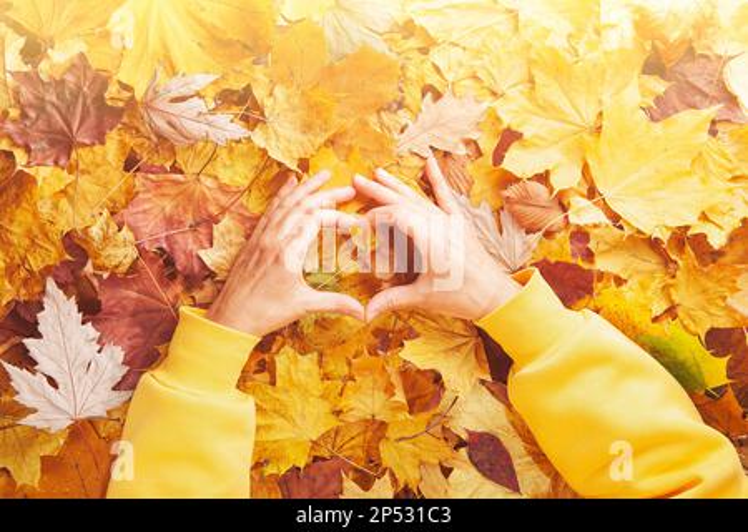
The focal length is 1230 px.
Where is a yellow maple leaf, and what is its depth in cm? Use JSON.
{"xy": [652, 167], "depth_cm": 116.5}
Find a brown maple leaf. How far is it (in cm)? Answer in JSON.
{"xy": [138, 315], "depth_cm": 114.6}
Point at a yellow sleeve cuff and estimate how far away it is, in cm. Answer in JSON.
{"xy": [531, 320], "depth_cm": 114.1}
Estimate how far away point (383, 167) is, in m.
1.165
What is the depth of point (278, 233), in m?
1.130
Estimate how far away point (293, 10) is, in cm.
115.8
